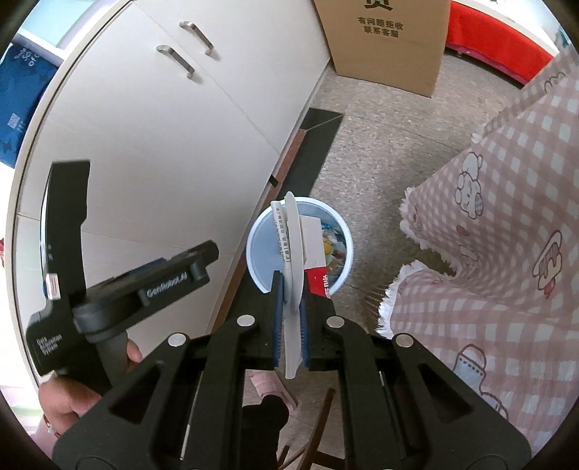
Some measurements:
- I'd like the distance from the camera to the surface at column 184, row 50. Report lengths in cm. A rough figure will do.
- 29 cm
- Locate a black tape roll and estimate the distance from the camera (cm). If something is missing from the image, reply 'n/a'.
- n/a
- When you look at this picture and think about how far things are from the camera, which would you say is nearer, the flat white package seen at column 293, row 253 or the surface at column 334, row 143? If something is missing from the image, reply 'n/a'.
- the flat white package seen at column 293, row 253
- please estimate depth for the surface at column 390, row 333
Report lengths in cm. A rough figure will do.
- 28 cm
